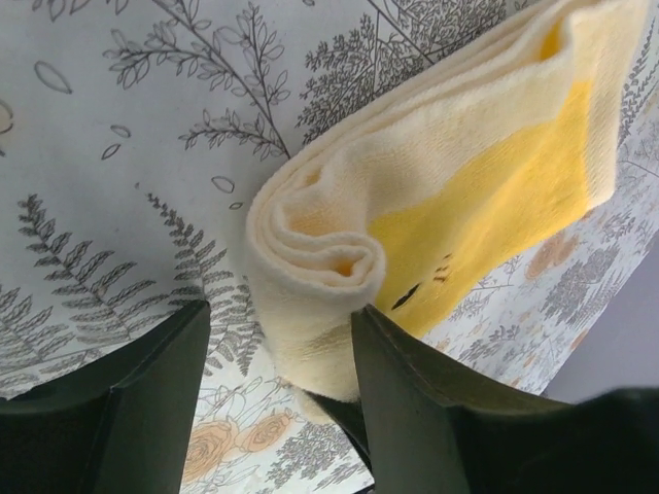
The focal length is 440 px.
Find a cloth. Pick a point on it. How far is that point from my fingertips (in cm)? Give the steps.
Where the fingertips would meet: pixel (278, 309), depth ≈ 14.9 cm
Cloth: pixel (467, 165), depth ≈ 15.9 cm
Forward = object depth − fingertip depth = 15.9 − 14.9 = 1.0 cm
Right of the fingertips ≈ 6.8 cm
Down from the fingertips ≈ -5.1 cm
Straight-line distance = √(forward² + right² + down²) = √(1.0² + 6.8² + (-5.1)²) = 8.6 cm
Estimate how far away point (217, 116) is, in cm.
11.7
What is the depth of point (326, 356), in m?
0.16
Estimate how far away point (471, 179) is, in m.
0.16
